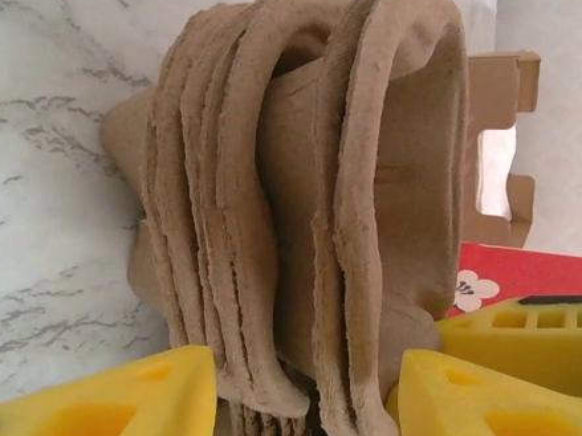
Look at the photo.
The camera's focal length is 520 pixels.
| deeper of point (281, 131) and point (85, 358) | Point (85, 358) |
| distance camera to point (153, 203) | 11.8 centimeters |
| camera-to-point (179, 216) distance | 11.2 centimeters |
